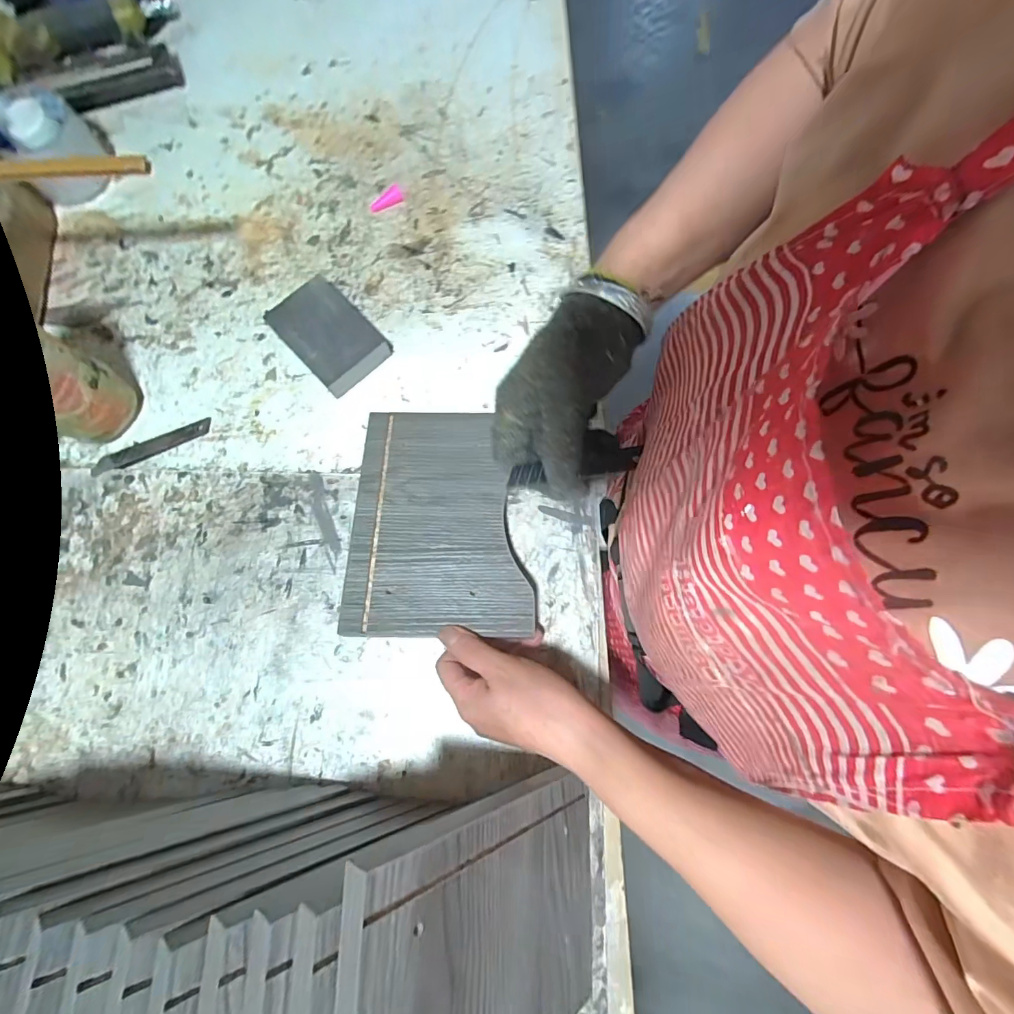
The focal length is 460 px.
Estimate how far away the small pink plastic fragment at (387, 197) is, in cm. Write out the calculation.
Opposite edges: (369, 208), (403, 193)
Physical span parallel to the image plane ~ 3.8 cm
Apparent span = sqrt((403 - 369)**2 + (208 - 193)**2) = 37 px
Distance from the camera = focal length * physical span / apparent span = 460 * 3.8 / 37 = 47.2 cm
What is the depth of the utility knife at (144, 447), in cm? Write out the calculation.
Opposite edges: (91, 471), (210, 424)
Physical span parallel to the image plane ~ 11.6 cm
Apparent span = sqrt((210 - 91)**2 + (471 - 424)**2) = 128 px
Distance from the camera = focal length * physical span / apparent span = 460 * 11.6 / 128 = 41.7 cm
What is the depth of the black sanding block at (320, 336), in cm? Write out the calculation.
Opposite edges: (290, 294), (367, 375)
Physical span parallel to the image plane ~ 10.5 cm
Apparent span = sqrt((367 - 290)**2 + (375 - 294)**2) = 112 px
Distance from the camera = focal length * physical span / apparent span = 460 * 10.5 / 112 = 43.1 cm
